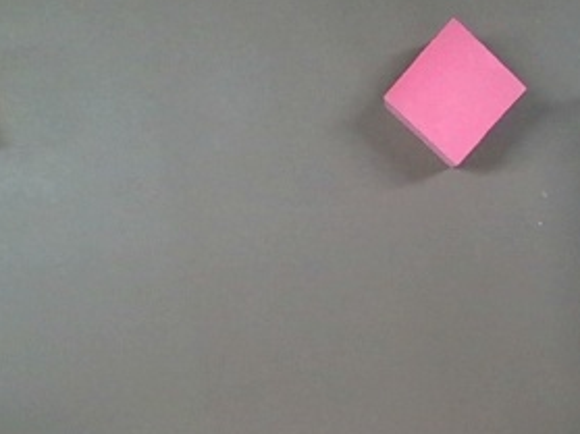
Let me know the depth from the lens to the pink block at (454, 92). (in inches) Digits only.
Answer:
18.5
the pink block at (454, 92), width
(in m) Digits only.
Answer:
0.058
